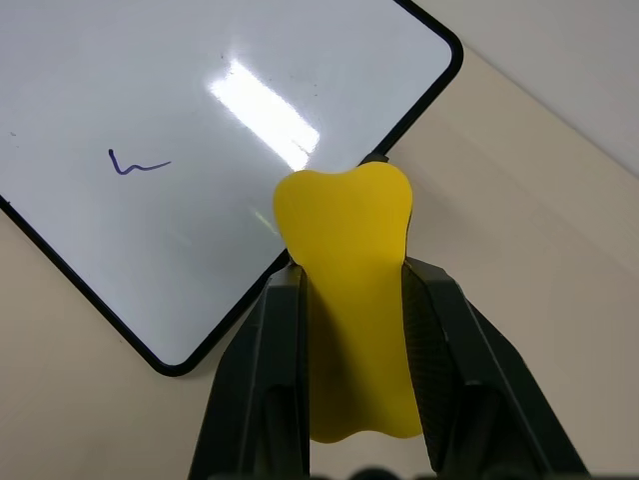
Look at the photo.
[request] Estimate the camera's range to the yellow eraser near (351, 290).
[reply] 9.5 cm
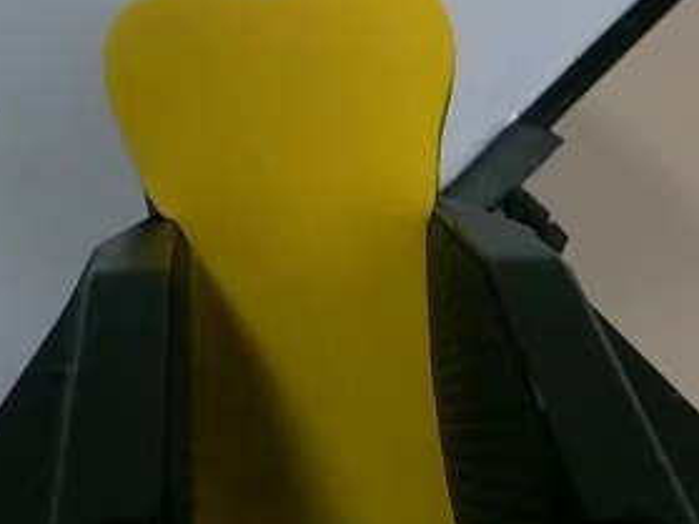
[request] Estimate the camera's range to the yellow eraser near (296, 209).
[reply] 9.9 cm
